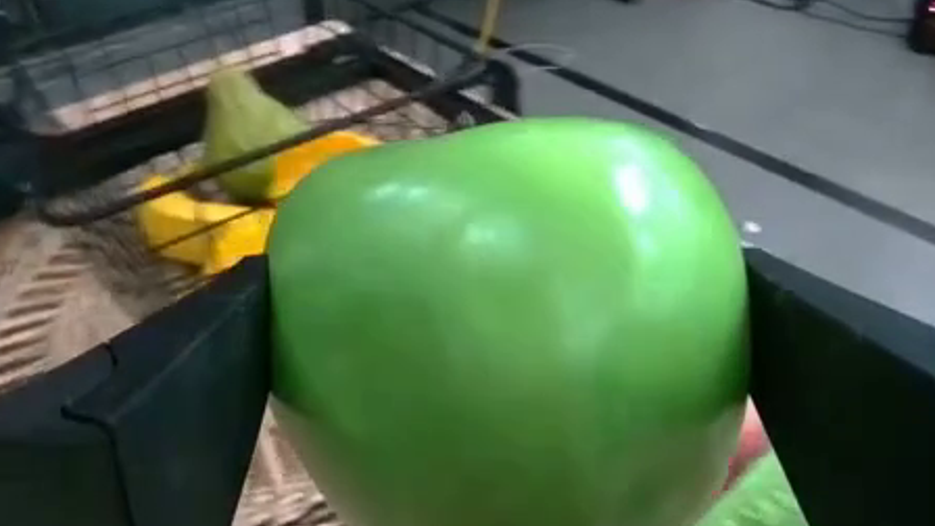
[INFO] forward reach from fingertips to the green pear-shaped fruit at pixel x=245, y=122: 33.5 cm
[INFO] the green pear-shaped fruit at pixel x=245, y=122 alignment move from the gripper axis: left 14.1 cm; down 7.6 cm
